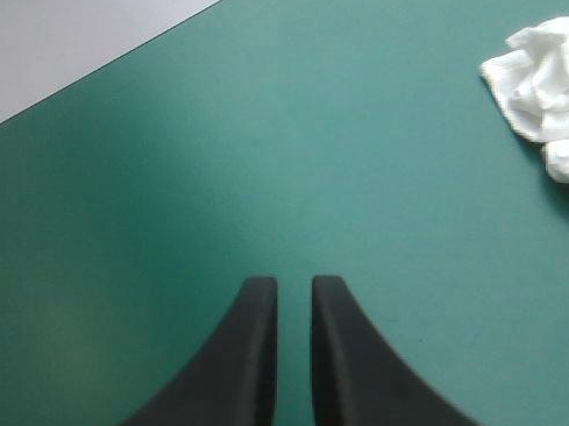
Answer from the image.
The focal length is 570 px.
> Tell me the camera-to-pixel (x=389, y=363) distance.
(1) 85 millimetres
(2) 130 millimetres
1
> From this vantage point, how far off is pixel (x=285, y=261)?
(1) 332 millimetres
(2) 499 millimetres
2
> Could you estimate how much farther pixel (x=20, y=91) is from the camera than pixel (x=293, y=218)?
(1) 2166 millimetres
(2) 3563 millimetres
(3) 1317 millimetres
3
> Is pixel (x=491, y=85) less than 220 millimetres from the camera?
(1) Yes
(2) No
2
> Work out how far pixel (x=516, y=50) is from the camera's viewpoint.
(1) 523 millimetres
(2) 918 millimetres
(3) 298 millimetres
1
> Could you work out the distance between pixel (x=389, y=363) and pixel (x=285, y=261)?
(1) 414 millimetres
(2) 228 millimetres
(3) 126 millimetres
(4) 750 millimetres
1
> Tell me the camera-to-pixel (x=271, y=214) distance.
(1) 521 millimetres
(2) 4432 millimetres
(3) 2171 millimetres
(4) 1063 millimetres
1
